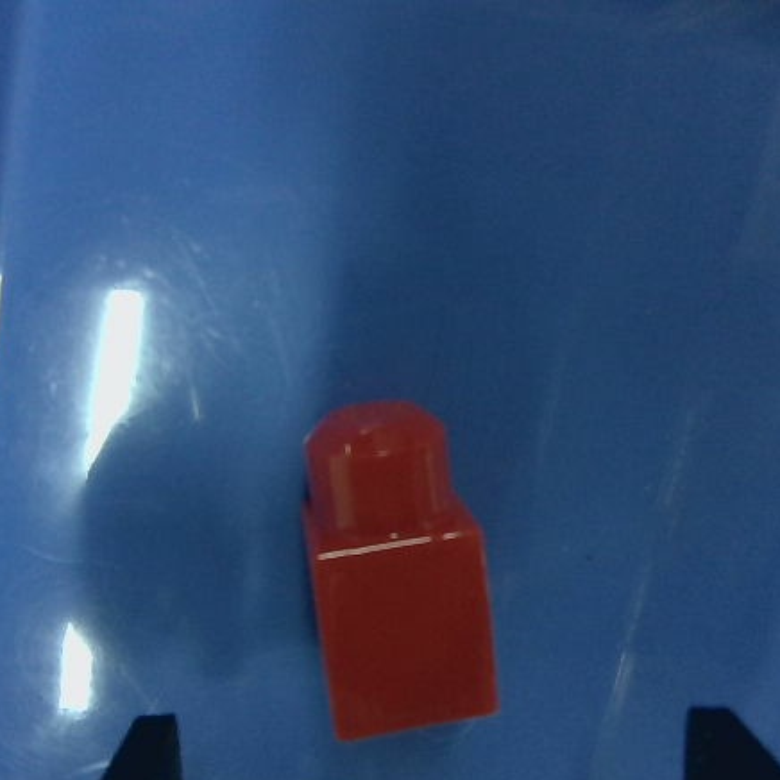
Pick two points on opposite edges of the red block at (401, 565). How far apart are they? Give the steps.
True span: about 3.0 cm
Opposite edges: (313, 577), (483, 554)
Span in the image = sqrt((483 - 313)^2 + (577 - 554)^2) = 172 px
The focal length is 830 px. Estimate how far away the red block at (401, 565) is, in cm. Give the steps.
Depth = focal length * true span / span in the image = 830 * 3.0 / 172 = 14.5 cm
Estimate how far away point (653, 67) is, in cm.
15.9
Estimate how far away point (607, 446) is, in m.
0.177
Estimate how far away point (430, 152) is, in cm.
15.8
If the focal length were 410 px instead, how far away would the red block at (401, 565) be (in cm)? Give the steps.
Depth = focal length * true span / span in the image = 410 * 3.0 / 172 = 7.2 cm
